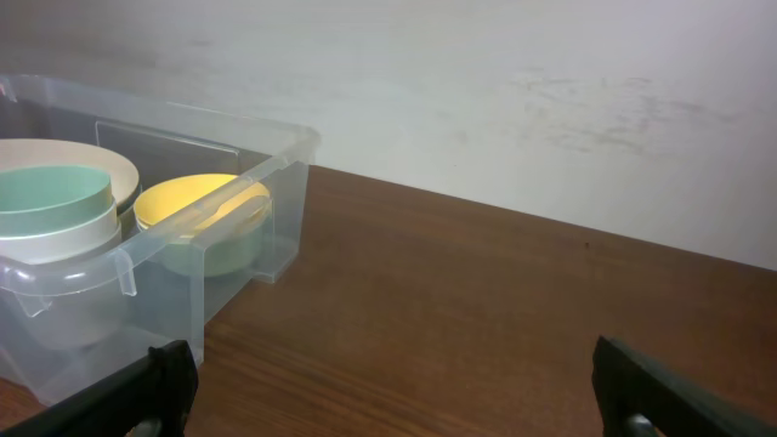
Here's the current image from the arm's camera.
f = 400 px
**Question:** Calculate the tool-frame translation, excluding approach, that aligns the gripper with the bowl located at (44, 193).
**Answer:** 23.6 cm to the left, 2.6 cm down

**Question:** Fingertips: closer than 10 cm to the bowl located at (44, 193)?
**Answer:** no

